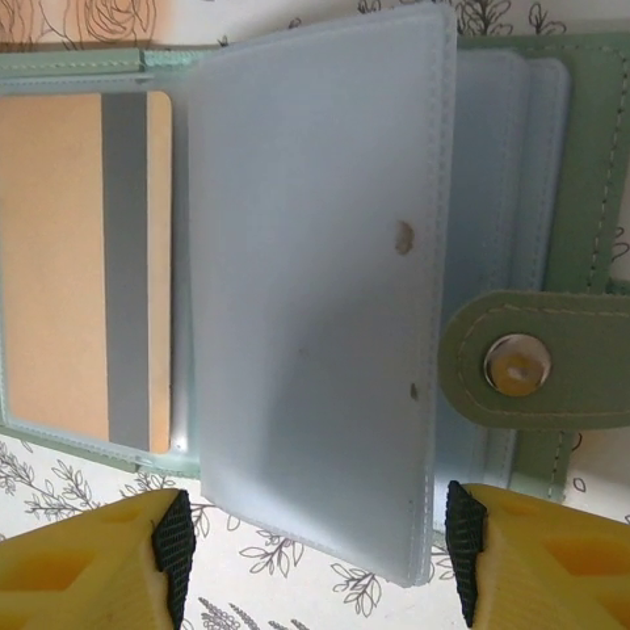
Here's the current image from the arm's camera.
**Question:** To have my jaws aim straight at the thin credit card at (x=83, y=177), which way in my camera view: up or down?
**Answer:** Looks like up.

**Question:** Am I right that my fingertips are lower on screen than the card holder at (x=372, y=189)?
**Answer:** Yes.

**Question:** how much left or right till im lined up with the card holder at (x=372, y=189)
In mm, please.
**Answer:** Just about 8 mm to the right.

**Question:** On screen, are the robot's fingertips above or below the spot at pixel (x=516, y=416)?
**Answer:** In the shot, the robot's fingertips are below the spot at pixel (x=516, y=416).

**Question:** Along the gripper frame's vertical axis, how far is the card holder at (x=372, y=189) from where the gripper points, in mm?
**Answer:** Go 55 mm up.

